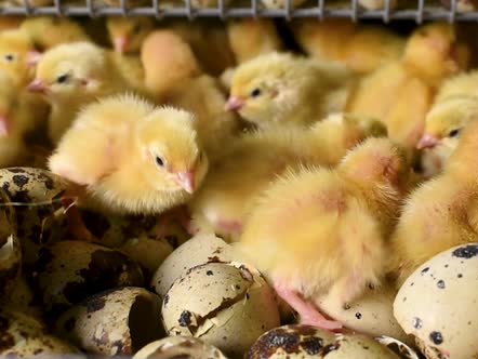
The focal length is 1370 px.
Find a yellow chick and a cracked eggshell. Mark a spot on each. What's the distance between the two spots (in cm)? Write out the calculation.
Yellow chick: pixel (267, 164), depth ≈ 39.5 cm
Cracked eggshell: pixel (81, 273), depth ≈ 36.2 cm
Gap in the image plane ≈ 5.6 cm
Depth gap = 39.5 - 36.2 = 3.3 cm
Distance = √(gap in the image plane² + depth gap²) = √(5.6² + 3.3²) = 6.5 cm
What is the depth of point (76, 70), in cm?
43.5
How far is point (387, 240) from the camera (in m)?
0.360
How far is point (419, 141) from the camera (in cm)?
43.3
